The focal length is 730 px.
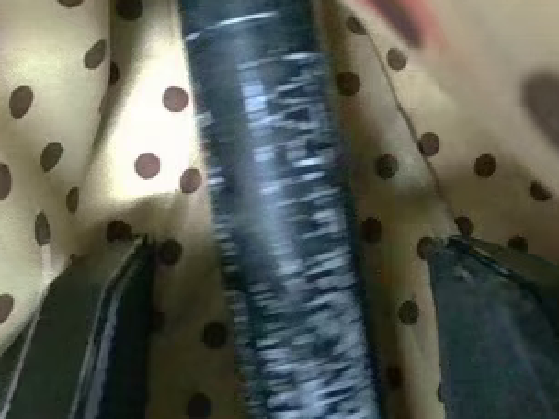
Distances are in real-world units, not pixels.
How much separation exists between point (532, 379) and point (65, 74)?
0.059 m

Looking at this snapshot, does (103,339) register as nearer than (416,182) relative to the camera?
Yes

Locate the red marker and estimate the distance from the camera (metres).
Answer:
(280, 362), 0.093 metres

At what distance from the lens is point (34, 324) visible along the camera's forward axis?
0.256 ft

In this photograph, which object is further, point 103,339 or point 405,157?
point 405,157

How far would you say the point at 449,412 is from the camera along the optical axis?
0.315ft

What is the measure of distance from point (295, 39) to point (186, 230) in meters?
0.028

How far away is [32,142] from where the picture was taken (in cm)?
7.8

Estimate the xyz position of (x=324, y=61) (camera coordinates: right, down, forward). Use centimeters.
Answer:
(0.6, -1.9, 9.1)

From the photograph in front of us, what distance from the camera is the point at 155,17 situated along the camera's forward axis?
0.094 meters

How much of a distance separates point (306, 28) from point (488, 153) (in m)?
0.040

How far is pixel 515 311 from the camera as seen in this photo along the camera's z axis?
0.079 metres

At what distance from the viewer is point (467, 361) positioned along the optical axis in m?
0.088

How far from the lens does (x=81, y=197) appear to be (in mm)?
91

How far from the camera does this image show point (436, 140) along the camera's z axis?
112 millimetres

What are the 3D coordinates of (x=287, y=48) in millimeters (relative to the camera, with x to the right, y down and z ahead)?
(1, -19, 87)

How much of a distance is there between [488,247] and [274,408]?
1.38 inches
